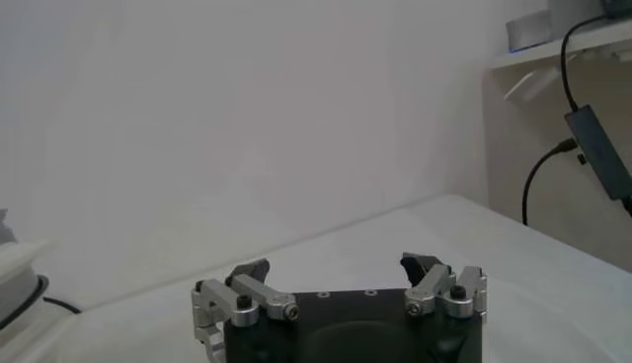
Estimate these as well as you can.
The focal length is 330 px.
pixel [138, 103] depth (from camera): 20 inches
pixel [149, 177] range from camera: 21 inches
pixel [216, 239] → pixel [465, 70] length: 20 inches
pixel [190, 203] camera range: 22 inches
camera-to-pixel [216, 239] distance: 23 inches
pixel [344, 47] depth from viewpoint: 20 inches
pixel [190, 203] to pixel [183, 147] dist: 4 inches
d(pixel [149, 177], pixel [138, 103]): 5 inches
